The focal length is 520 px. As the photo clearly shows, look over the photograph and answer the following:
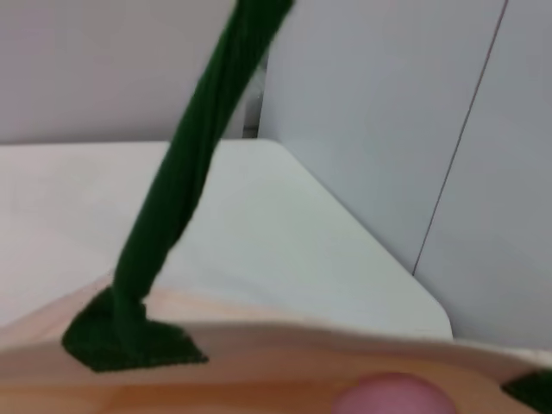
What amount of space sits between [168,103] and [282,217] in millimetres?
278

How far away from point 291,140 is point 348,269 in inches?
11.36

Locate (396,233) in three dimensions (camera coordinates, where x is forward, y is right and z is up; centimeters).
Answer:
(55.1, 12.1, -2.6)

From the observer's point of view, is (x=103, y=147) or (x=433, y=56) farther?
(x=103, y=147)

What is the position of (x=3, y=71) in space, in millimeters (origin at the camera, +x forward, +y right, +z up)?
(625, -331, 163)

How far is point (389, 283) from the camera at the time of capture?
1.670ft

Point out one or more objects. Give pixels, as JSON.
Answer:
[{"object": "peach", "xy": [392, 395]}]

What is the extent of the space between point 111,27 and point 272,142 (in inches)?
10.44

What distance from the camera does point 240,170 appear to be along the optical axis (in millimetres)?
681

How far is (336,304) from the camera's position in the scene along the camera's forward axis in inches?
18.48

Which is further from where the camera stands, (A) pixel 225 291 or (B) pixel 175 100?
(B) pixel 175 100

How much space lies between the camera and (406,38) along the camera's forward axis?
50.7 cm

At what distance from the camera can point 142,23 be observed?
0.674 meters

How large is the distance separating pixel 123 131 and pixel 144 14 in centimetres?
16.2

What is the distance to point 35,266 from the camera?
0.455 metres

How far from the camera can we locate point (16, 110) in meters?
0.655

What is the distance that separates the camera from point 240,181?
0.652 metres
